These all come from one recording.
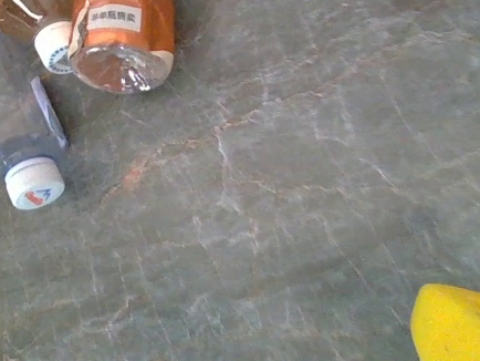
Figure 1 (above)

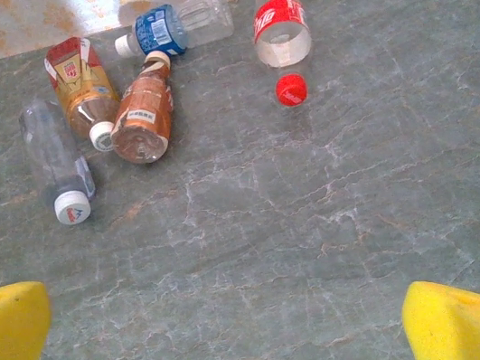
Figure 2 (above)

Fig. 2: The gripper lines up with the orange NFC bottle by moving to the left.
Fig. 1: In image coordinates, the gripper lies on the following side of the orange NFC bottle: right.
